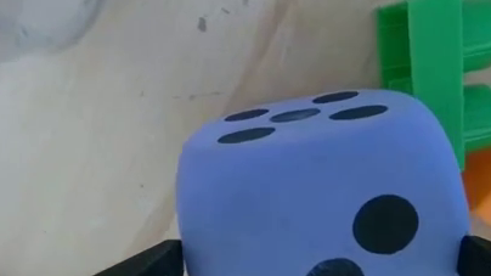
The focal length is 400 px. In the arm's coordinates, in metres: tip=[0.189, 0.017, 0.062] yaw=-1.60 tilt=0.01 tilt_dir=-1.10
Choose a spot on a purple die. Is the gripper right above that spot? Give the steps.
Purple die: pixel (323, 209)
Going straight down, the gripper lands at: (319, 250)
Error right in the image ≈ 0.000 m
Error up in the image ≈ 0.015 m
Image right, in the arm's axes = (cos(yaw), sin(yaw)) = (cos(-1.60), sin(-1.60)) = (-0.029, -1.000)
Image up, in the arm's axes = (-sin(yaw), cos(yaw)) = (1.000, -0.029)
Move = error right × image right + error up × image up = 0.000 × (-0.029, -1.000) + 0.015 × (1.000, -0.029) = (0.015, 0.000) m
Goal = tip + move = (0.189, 0.017) + (0.015, 0.000) = (0.204, 0.017) m
Distance to move = √(0.015² + 0.000²) = 0.015 m
Lined up (within 0.02 m)? 0.015 < 0.02, so yes
